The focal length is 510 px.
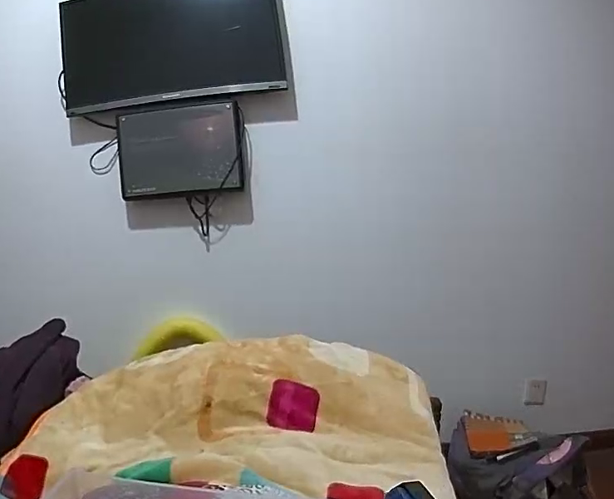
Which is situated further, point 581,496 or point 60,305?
point 60,305

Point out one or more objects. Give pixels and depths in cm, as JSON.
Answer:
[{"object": "folded blanket", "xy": [262, 410], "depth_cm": 82.9}, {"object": "backpack", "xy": [519, 468], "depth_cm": 132.1}]

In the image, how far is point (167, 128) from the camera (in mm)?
1562

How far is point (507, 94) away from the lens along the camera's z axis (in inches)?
65.74

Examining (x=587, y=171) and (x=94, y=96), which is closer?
(x=94, y=96)

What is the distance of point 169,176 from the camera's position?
157.3 centimetres

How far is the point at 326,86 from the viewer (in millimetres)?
1649

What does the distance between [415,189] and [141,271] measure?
0.961 m

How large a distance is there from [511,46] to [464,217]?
2.171ft

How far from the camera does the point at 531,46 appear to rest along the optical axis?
1.661 m

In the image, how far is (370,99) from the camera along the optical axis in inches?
65.22

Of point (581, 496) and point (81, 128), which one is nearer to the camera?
point (581, 496)

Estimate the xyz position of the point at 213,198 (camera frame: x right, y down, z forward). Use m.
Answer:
(-0.298, -0.170, 1.664)

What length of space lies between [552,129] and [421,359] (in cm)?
96.2

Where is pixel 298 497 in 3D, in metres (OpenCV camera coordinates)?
(0.001, 0.309, 0.597)

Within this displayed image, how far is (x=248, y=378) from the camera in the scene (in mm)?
868

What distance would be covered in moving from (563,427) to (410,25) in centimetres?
154.9

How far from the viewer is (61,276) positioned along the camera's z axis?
1662 millimetres
